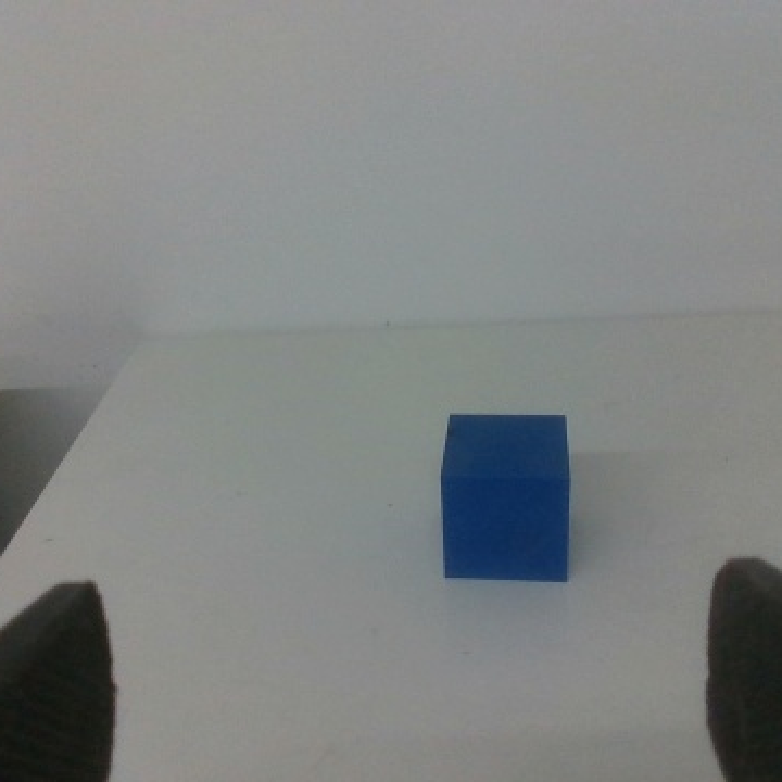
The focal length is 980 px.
Lateral shift needed to align the end effector with the blue cube (mm)?
Answer: right by 44
how far ahead along the gripper direction is the blue cube
Give it in mm. Number only.
Answer: 248
